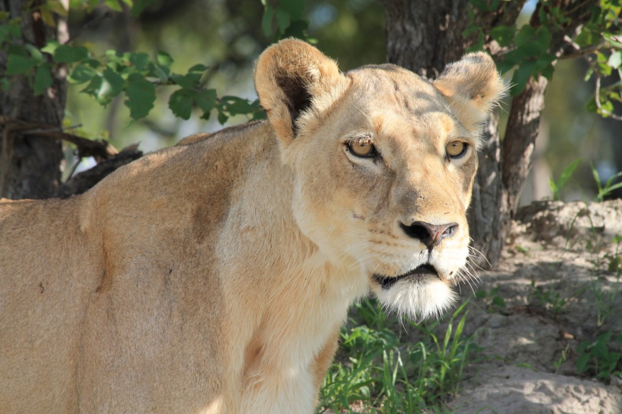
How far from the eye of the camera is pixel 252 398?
6219 millimetres

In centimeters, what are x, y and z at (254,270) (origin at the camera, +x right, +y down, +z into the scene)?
(-25, 28, 630)

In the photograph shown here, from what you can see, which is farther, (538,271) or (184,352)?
(538,271)

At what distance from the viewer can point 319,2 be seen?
67.8 feet

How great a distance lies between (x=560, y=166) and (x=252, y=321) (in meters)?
44.0

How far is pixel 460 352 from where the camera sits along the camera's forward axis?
911cm

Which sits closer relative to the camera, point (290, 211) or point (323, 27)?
point (290, 211)

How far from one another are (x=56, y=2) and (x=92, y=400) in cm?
511

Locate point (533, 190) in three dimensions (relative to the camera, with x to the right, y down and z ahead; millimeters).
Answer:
(5287, -382, 33375)

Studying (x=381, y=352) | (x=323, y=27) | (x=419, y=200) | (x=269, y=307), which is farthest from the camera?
(x=323, y=27)

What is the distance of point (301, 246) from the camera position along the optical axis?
629 cm

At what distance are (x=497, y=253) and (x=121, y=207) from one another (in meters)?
4.77

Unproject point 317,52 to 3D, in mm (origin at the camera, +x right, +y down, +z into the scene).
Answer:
(31, -680, 6180)

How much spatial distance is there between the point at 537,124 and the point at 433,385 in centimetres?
321

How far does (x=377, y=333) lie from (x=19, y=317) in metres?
3.48

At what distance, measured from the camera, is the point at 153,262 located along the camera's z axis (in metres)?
6.23

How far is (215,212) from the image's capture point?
650 centimetres

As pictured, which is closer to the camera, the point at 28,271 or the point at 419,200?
the point at 419,200

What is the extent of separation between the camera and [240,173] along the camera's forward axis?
663 centimetres

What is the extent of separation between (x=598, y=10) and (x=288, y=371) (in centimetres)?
402

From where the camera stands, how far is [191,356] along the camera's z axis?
19.3 feet

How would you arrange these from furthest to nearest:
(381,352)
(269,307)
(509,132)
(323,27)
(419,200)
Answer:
(323,27), (509,132), (381,352), (269,307), (419,200)

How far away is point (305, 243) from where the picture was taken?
627 cm
